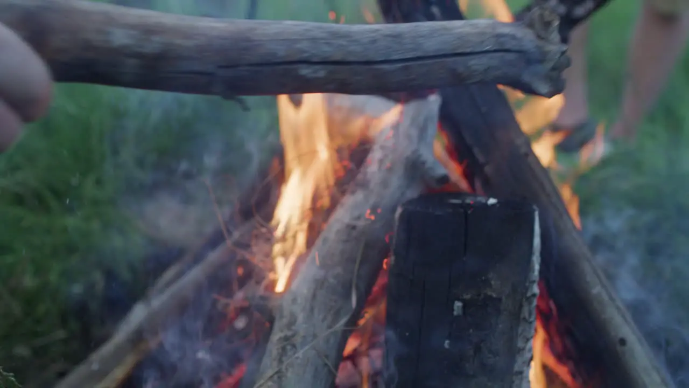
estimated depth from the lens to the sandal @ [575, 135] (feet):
9
